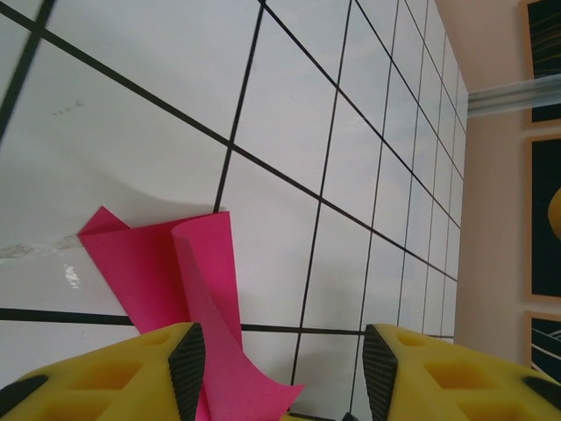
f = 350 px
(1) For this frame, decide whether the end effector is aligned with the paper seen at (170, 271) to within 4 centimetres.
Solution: No.
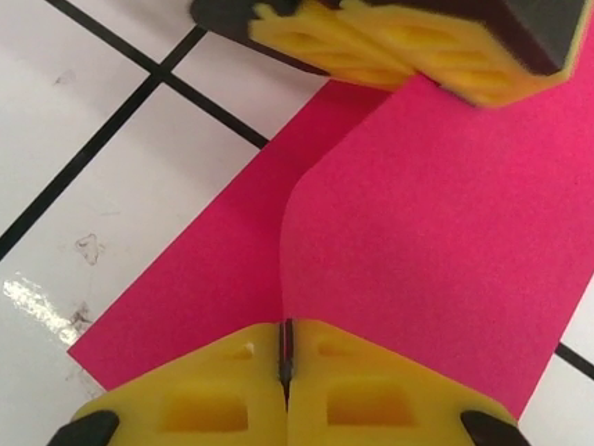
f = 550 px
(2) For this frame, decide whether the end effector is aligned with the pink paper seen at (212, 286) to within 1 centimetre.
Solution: No.
